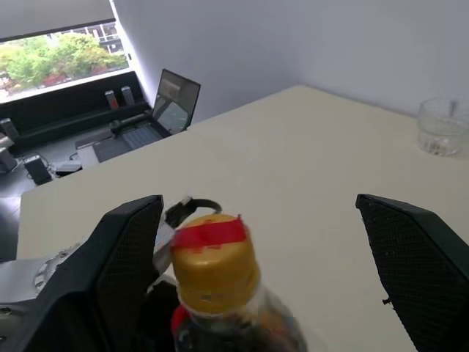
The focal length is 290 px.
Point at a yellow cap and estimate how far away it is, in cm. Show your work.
Pixel: (217, 276)
Endpoints: (179, 286), (255, 261)
Apparent size = √((255 - 179)² + (286 - 261)²) = 80 px
Actual size ≈ 2.7 cm
Distance = focal length × actual size / apparent size = 290 × 2.7 / 80 = 9.8 cm
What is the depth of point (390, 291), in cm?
8.2
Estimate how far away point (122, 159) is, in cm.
65.3
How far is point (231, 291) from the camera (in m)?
0.092
